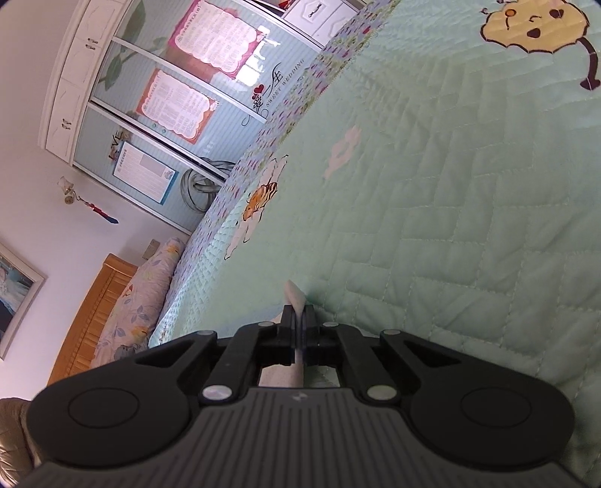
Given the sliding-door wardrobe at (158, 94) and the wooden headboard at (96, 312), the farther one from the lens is the sliding-door wardrobe.
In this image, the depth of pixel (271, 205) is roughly 35 cm.
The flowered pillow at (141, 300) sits 127 cm from the camera.
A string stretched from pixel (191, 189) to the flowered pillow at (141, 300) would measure 137 cm.
